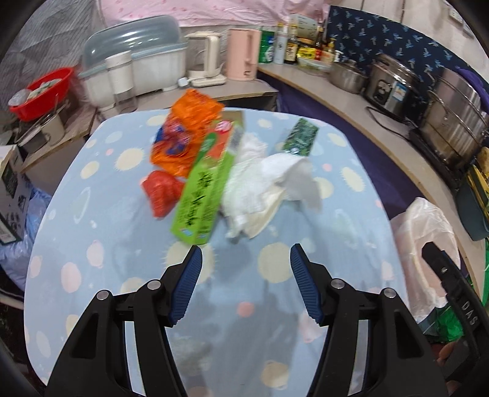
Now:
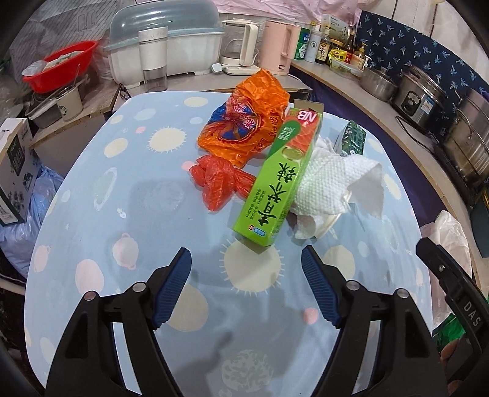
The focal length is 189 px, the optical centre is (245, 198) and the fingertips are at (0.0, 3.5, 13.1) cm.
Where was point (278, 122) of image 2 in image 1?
[207, 134]
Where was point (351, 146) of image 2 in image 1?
[293, 144]
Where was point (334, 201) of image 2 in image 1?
[253, 200]
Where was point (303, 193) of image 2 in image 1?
[228, 195]
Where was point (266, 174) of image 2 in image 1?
[190, 183]
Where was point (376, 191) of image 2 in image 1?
[311, 186]
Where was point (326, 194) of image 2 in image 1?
[246, 194]
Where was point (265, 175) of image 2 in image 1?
[190, 184]
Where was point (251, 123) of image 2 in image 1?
[186, 138]
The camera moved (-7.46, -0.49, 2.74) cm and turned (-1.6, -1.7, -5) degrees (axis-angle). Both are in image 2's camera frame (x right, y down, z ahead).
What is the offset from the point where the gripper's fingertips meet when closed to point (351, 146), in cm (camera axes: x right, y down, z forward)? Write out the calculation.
Same point in image 1: (293, 144)
Lens distortion: too large to triangulate
Estimated depth ≈ 26.5 cm
Right of the camera ≈ 17.3 cm
Down from the camera ≈ -8.5 cm
Offset = (right, down, depth) − fingertips = (17.3, -8.5, 26.5) − (0.0, 3.5, 13.1) = (17.3, -12.0, 13.4) cm
Between the fingers? no
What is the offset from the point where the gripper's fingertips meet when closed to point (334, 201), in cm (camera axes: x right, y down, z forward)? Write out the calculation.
Same point in image 1: (253, 200)
Lens distortion: too large to triangulate
Estimated depth ≈ 17.3 cm
Right of the camera ≈ 8.9 cm
Down from the camera ≈ 0.3 cm
Offset = (right, down, depth) − fingertips = (8.9, 0.3, 17.3) − (0.0, 3.5, 13.1) = (8.9, -3.2, 4.2) cm
Between the fingers? no
